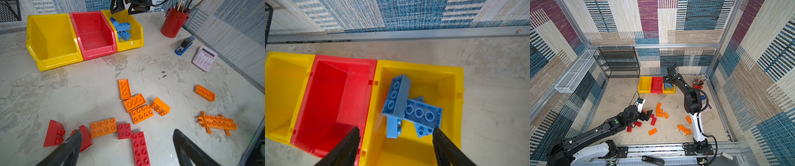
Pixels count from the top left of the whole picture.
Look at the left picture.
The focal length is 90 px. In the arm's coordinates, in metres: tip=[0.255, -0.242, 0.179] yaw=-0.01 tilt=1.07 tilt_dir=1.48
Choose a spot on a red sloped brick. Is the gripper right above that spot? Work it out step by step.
Red sloped brick: at (85, 138)
Going straight down, the gripper lands at: (116, 142)
Offset right in the image ~ -0.068 m
Offset up in the image ~ 0.006 m
Image right, in the arm's axes = (cos(yaw), sin(yaw)) = (cos(-0.01), sin(-0.01)) = (1.000, -0.010)
Image up, in the arm's axes = (-sin(yaw), cos(yaw)) = (0.010, 1.000)
Move = offset right * image right + offset up * image up = -0.068 * (1.000, -0.010) + 0.006 * (0.010, 1.000) = (-0.068, 0.007) m
Target = tip + move = (0.255, -0.242) + (-0.068, 0.007) = (0.187, -0.235) m
Distance to move = sqrt((-0.068)**2 + 0.007**2) = 0.068 m
Lined up (within 0.02 m)? 0.068 >= 0.02, so no
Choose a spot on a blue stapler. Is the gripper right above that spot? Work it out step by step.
Blue stapler: at (184, 45)
Going straight down, the gripper lands at: (116, 142)
Offset right in the image ~ 0.271 m
Offset up in the image ~ 0.328 m
Image right, in the arm's axes = (cos(yaw), sin(yaw)) = (cos(-0.01), sin(-0.01)) = (1.000, -0.010)
Image up, in the arm's axes = (-sin(yaw), cos(yaw)) = (0.010, 1.000)
Move = offset right * image right + offset up * image up = 0.271 * (1.000, -0.010) + 0.328 * (0.010, 1.000) = (0.274, 0.325) m
Target = tip + move = (0.255, -0.242) + (0.274, 0.325) = (0.529, 0.083) m
Distance to move = sqrt(0.274**2 + 0.325**2) = 0.425 m
Lined up (within 0.02 m)? 0.425 >= 0.02, so no
